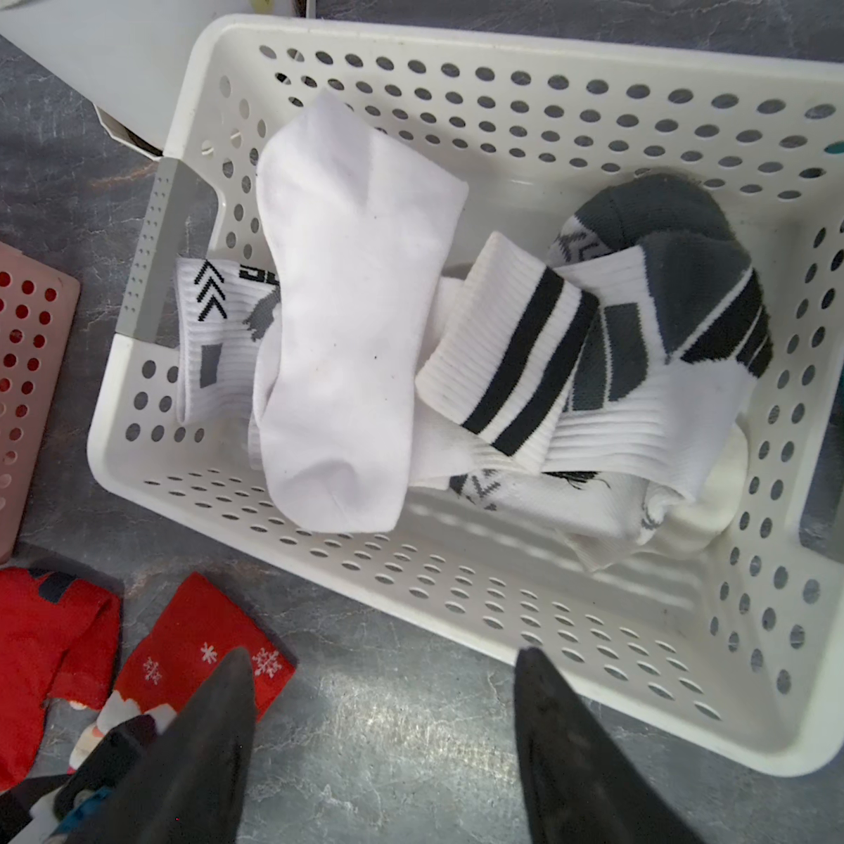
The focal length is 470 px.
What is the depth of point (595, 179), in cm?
23.2
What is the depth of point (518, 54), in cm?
17.9
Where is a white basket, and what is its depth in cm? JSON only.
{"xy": [578, 55], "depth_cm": 17.2}
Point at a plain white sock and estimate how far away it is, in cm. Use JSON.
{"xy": [345, 328], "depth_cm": 20.2}
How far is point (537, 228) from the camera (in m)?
0.25
